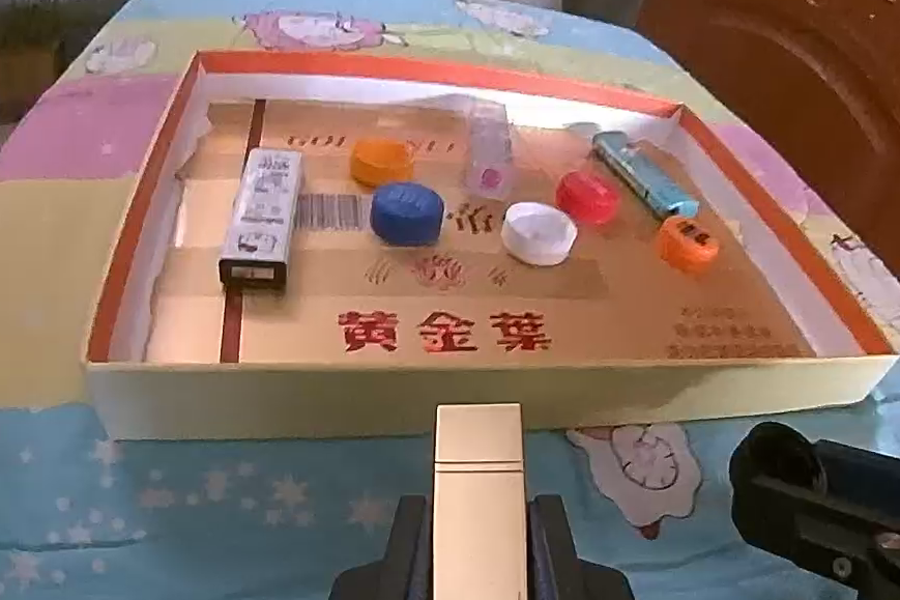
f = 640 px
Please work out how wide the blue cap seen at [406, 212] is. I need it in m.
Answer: Around 0.028 m, I'd say.
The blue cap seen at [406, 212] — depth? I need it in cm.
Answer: Depth: 24.4 cm.
